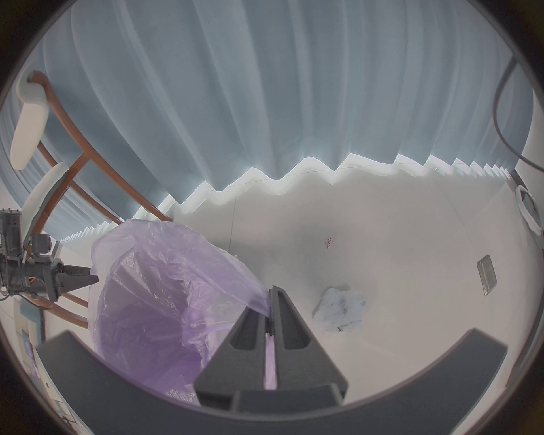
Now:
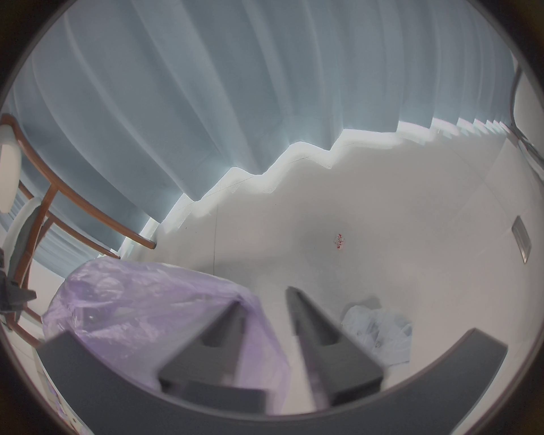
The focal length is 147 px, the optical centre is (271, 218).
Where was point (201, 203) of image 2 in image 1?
[221, 193]
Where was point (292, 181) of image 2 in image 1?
[301, 189]
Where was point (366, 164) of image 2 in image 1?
[361, 186]
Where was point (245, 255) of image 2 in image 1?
[257, 241]
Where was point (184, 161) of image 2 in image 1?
[215, 156]
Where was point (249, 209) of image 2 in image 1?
[263, 206]
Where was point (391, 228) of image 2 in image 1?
[368, 240]
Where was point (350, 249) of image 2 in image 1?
[335, 249]
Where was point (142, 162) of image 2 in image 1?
[175, 148]
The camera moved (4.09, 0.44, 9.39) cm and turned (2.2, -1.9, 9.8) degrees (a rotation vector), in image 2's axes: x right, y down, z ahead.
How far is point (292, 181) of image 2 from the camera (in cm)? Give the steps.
Same point in image 1: (301, 189)
Lens distortion: small
Without the rotation = (301, 189) rotated by (-2.2, 1.9, -9.8) degrees = (301, 190)
Disparity in x = 301 − 292 = 9 px, too small to triangulate
Depth ≈ 36.3 cm
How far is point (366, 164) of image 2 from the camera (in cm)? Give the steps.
Same point in image 1: (361, 186)
Lens distortion: too large to triangulate
Depth ≈ 32.5 cm
